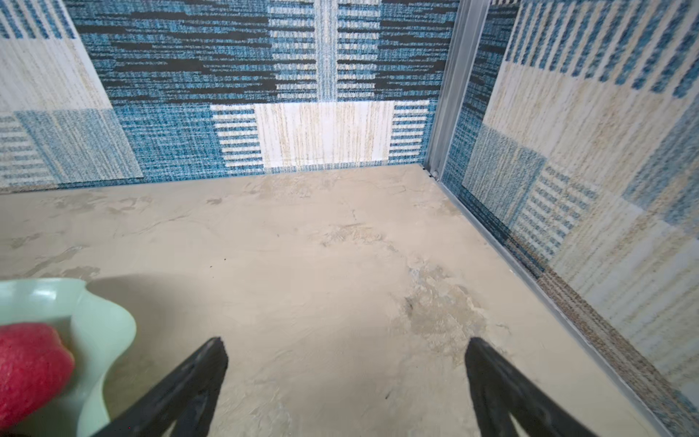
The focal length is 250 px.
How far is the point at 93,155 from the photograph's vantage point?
1.345 ft

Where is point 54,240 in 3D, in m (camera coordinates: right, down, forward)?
(-0.363, 0.029, 0.305)

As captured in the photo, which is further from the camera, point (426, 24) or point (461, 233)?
point (426, 24)

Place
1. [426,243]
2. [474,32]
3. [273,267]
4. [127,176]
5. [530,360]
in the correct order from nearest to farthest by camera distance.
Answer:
[530,360], [273,267], [426,243], [474,32], [127,176]

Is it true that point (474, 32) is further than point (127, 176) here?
No

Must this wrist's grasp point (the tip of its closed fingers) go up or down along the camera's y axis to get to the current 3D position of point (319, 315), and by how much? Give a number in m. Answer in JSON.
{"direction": "down", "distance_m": 0.041}

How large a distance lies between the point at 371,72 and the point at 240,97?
0.227m

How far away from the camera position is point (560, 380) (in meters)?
0.205

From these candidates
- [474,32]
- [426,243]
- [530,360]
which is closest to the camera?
[530,360]

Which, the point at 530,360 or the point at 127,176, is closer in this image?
the point at 530,360

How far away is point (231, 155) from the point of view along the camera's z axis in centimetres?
45.7

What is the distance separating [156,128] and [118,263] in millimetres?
234

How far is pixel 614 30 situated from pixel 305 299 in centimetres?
38.7

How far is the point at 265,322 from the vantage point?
234 millimetres

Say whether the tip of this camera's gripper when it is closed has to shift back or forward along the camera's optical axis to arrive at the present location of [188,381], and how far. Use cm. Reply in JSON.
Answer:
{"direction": "back", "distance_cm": 2.1}

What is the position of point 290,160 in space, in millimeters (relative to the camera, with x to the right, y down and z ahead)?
(-109, -103, 485)

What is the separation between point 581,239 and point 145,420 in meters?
0.388

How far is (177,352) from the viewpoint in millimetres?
210

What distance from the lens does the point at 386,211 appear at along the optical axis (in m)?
0.374

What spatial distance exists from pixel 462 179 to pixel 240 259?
1.351 feet

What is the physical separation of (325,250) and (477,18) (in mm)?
416

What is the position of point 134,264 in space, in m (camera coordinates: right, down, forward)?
(-0.242, 0.052, 0.281)

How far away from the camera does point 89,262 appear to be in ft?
0.924

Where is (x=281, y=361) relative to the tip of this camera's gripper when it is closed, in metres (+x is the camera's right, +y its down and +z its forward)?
(-0.053, 0.065, 0.114)

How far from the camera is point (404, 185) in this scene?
0.433m

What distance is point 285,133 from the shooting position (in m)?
0.455

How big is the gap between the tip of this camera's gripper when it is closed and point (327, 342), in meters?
0.140
